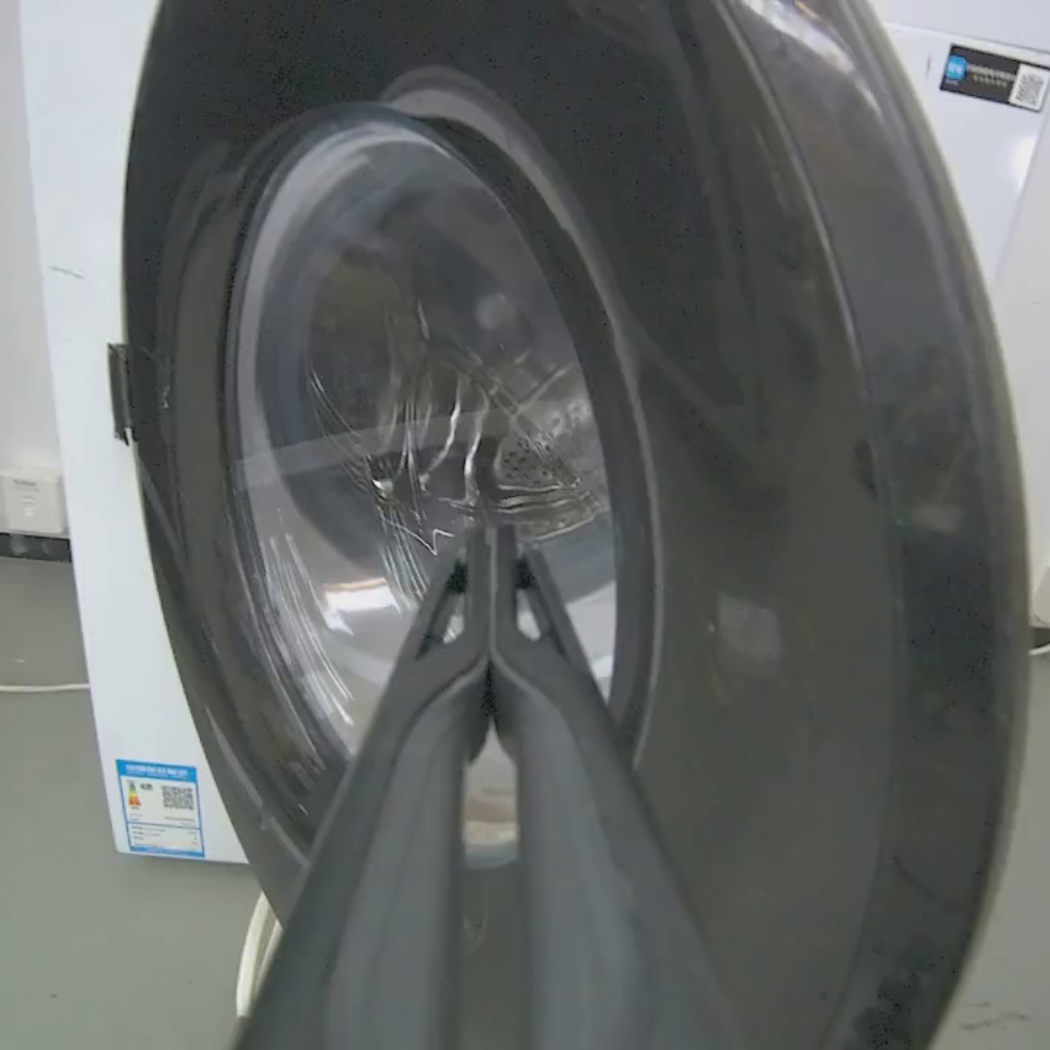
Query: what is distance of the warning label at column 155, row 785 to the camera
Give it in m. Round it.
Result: Approximately 0.60 meters.
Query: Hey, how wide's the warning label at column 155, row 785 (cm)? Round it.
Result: I'd put it at 7 centimeters.
